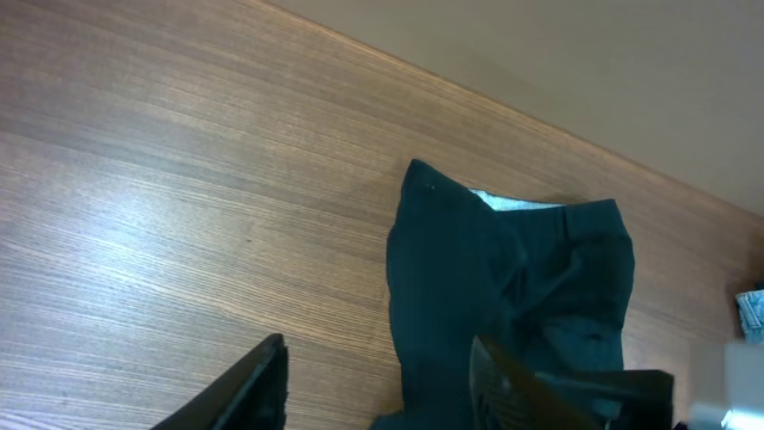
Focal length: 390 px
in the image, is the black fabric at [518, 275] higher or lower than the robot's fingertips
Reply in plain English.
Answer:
In the image, the black fabric at [518, 275] appears higher than the robot's fingertips.
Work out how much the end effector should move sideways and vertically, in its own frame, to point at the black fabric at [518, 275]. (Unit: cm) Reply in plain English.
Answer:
The in-plane displacement from the gripper axis to the black fabric at [518, 275] amounts to 16.5 centimeters to the right and 19.9 centimeters down.
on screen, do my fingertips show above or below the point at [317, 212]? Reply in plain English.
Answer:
In the picture, the fingertips are below the point at [317, 212].
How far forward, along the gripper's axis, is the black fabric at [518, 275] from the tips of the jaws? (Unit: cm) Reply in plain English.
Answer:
In the pointing direction, the distance still to close between the jaws and the black fabric at [518, 275] is 32.0 centimeters.
